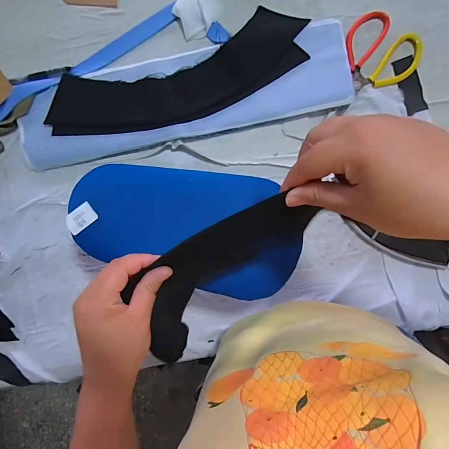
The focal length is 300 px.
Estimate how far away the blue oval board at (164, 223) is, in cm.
35.9
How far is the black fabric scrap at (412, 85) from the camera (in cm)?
44.4
